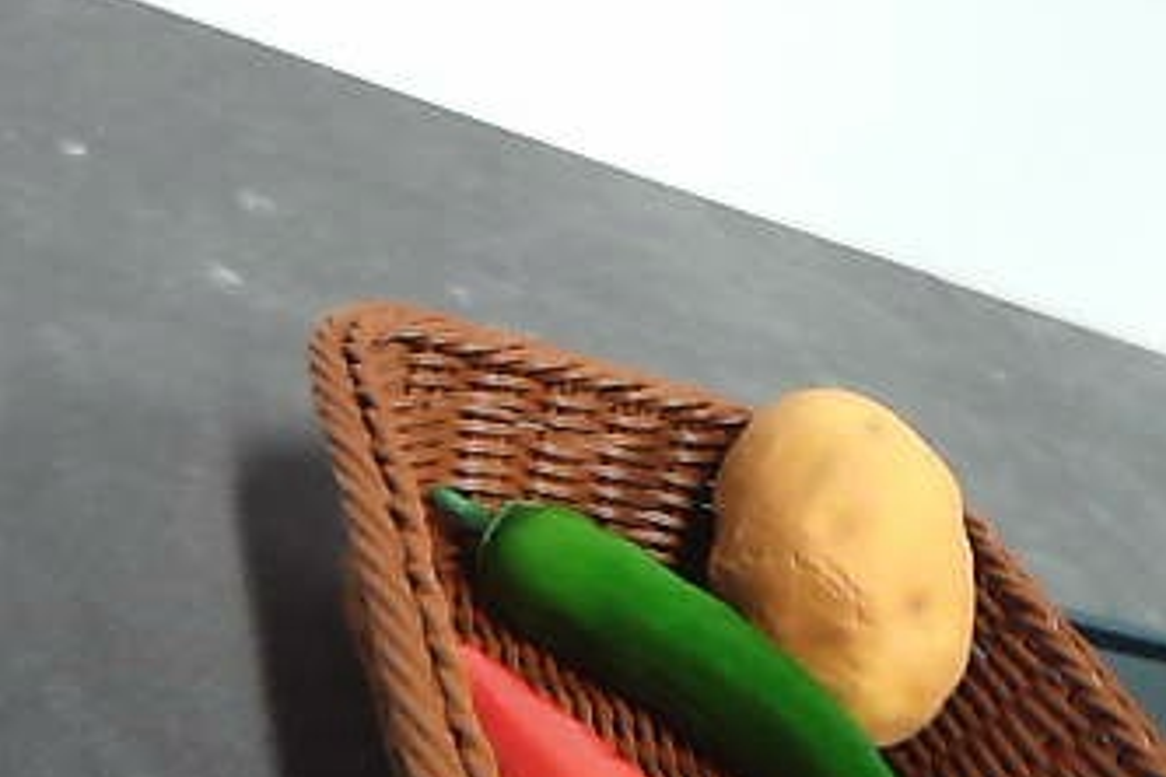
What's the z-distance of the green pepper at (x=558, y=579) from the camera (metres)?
0.36 m.

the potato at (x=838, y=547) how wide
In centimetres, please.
7 cm.

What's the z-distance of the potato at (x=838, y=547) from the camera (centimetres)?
36 cm.

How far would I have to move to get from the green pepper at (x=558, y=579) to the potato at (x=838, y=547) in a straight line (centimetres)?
7 cm.

